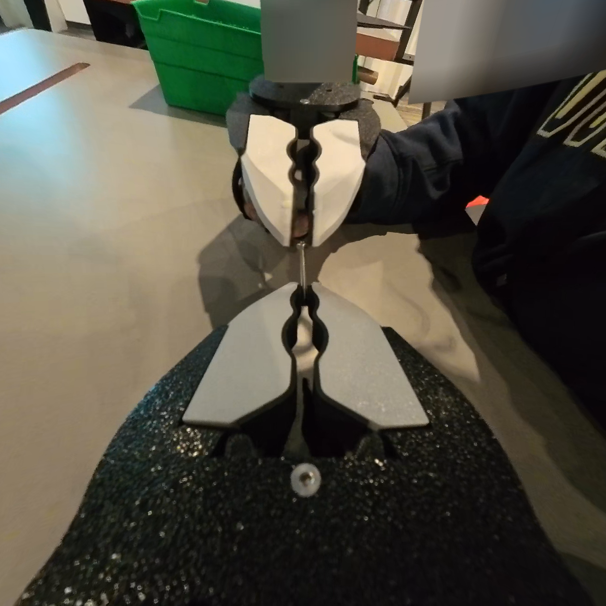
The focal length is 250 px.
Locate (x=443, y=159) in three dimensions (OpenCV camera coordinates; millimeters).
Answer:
(145, -147, 262)

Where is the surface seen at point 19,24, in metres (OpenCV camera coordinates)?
(-2.778, -2.734, 2.493)

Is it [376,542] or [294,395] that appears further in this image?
[294,395]

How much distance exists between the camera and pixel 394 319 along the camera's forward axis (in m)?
0.211

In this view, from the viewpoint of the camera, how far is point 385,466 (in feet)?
0.170

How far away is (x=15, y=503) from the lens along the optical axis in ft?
0.373

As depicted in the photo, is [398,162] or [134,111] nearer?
[398,162]

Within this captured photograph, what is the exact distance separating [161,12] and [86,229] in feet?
0.971

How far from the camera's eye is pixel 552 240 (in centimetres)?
18.7

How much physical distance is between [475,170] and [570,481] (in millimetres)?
281

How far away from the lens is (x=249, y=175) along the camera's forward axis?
0.408ft

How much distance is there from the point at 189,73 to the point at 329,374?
18.42 inches

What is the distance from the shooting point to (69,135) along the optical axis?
0.988ft

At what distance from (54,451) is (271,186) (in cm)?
16.8

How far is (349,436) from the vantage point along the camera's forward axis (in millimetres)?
70

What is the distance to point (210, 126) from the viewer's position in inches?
14.71

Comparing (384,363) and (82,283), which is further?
(82,283)

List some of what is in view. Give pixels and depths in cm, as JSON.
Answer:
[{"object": "grey table", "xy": [98, 229], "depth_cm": 21.9}, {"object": "green plastic bin", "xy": [203, 65], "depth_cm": 34.3}, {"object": "small rounded metal knob", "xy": [301, 244], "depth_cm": 12.0}]
